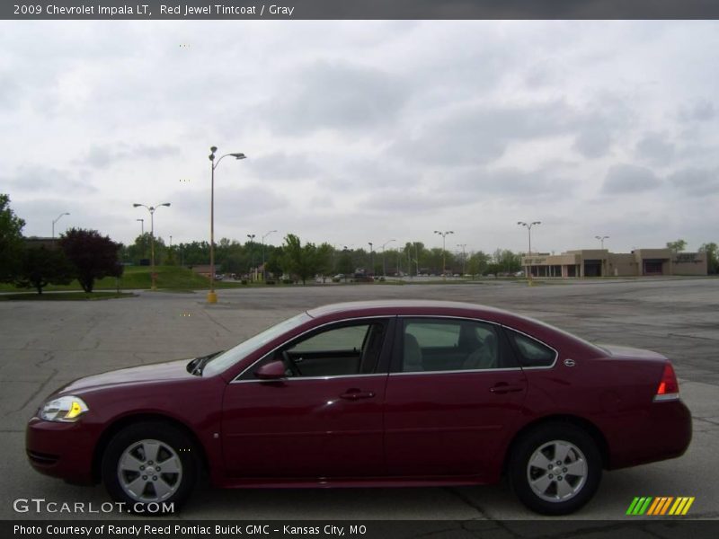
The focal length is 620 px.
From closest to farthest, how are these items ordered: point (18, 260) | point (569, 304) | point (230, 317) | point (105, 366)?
point (105, 366) < point (230, 317) < point (569, 304) < point (18, 260)

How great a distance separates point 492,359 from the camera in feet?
15.0

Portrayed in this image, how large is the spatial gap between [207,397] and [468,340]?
77.0 inches

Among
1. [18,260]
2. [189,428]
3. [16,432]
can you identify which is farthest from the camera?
[18,260]

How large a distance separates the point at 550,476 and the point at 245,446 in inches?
84.8

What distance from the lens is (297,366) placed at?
16.5ft

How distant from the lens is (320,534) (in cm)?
404

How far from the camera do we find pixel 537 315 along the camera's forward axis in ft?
79.2

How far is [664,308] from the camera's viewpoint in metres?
28.7

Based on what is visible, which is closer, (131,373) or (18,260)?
(131,373)

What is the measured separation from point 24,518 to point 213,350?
905cm

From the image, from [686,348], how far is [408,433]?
1192 centimetres

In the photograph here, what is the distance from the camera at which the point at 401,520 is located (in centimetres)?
430

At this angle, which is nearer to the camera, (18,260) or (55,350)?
(55,350)

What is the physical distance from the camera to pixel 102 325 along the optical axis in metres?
19.6

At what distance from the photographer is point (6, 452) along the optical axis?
5.82 m

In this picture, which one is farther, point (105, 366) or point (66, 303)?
point (66, 303)

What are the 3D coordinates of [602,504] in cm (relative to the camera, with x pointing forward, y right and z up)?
(467, 183, -177)

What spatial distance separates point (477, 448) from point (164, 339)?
12.9 meters

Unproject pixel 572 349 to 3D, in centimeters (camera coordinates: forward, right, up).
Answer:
(464, 160, -60)

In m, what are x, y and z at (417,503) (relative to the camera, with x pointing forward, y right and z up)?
(4.64, 0.43, -1.75)

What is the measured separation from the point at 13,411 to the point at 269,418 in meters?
4.87

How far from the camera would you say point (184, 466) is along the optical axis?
4.29m
